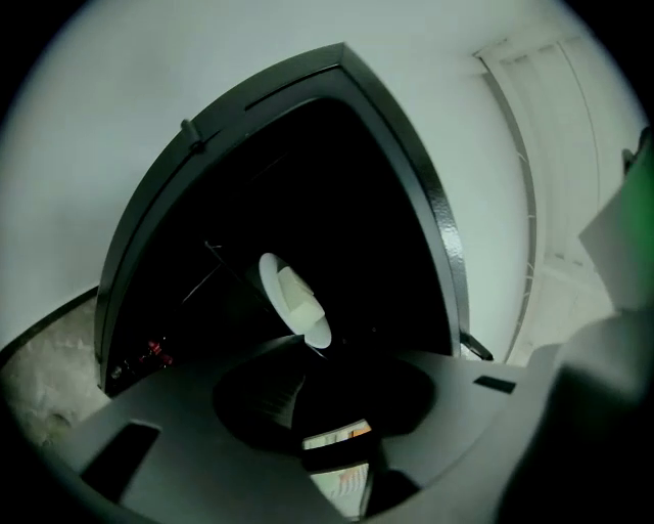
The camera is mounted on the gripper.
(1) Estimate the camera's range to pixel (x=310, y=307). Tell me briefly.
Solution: The depth of pixel (x=310, y=307) is 6.9 inches.
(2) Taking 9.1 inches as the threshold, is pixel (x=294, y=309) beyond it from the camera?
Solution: no
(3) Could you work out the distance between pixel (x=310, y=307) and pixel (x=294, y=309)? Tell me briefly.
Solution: Pixel (x=310, y=307) and pixel (x=294, y=309) are 0.8 inches apart.
